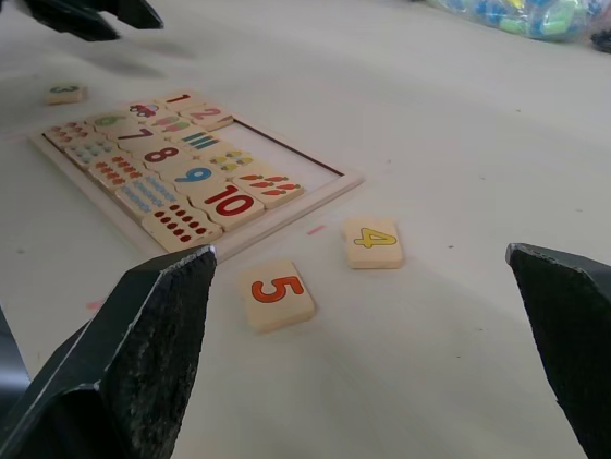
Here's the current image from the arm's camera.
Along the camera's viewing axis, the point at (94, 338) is 62 mm out.
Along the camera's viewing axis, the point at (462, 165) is 271 mm out.
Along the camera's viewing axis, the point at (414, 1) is 692 mm out.
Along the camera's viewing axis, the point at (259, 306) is 178 mm out.
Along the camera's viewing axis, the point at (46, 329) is 172 mm out.
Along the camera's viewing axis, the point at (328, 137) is 301 mm out.
